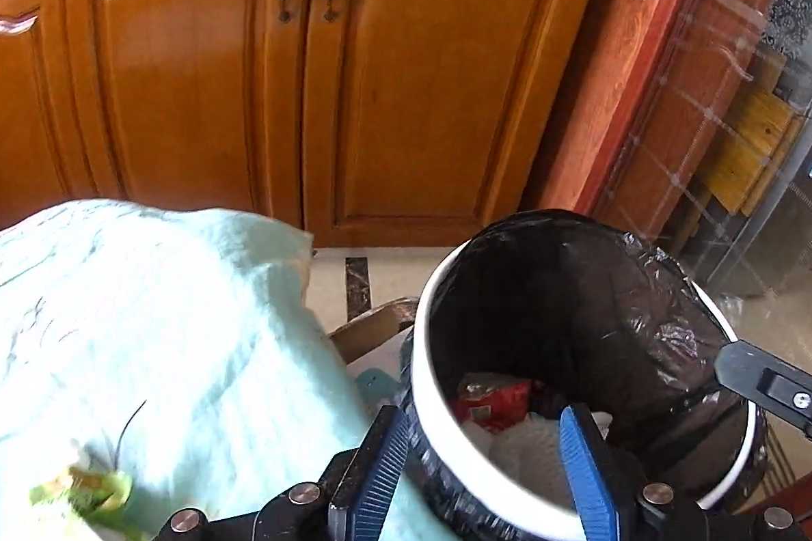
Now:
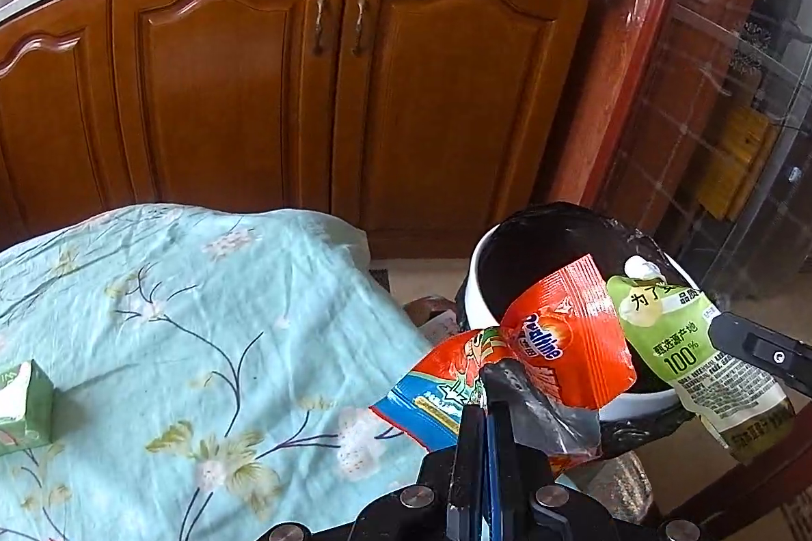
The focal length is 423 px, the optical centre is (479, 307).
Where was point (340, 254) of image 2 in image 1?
[253, 283]
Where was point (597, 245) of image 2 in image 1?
[601, 266]
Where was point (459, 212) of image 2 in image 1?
[446, 198]
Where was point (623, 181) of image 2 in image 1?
[633, 170]
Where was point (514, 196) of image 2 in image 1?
[508, 181]
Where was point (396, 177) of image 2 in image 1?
[374, 159]
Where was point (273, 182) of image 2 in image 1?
[237, 166]
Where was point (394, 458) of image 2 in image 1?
out of view
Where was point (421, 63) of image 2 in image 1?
[402, 30]
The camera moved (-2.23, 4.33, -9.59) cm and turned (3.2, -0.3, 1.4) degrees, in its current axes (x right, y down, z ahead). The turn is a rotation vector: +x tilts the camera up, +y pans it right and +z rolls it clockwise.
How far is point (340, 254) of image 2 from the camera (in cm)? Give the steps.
Same point in image 1: (253, 283)
Lens distortion: too large to triangulate
Estimated depth: about 31.8 cm
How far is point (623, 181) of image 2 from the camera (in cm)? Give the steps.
Same point in image 1: (633, 170)
Lens distortion: too large to triangulate
Estimated depth: about 72.6 cm
